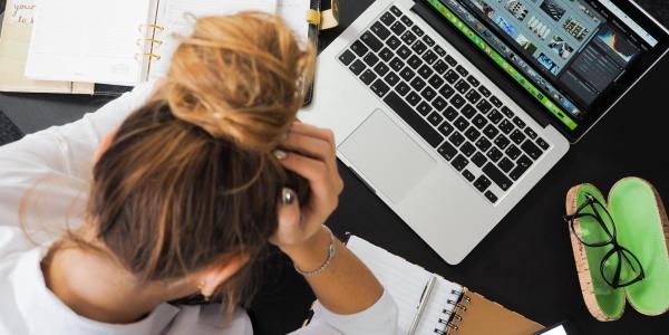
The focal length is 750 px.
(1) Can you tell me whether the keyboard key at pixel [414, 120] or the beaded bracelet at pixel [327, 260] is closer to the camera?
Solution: The beaded bracelet
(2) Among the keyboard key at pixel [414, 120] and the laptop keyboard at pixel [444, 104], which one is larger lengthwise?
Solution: The laptop keyboard
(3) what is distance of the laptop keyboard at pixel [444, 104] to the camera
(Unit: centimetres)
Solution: 96 centimetres
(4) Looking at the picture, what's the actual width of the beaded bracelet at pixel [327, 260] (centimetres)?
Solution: 5 centimetres
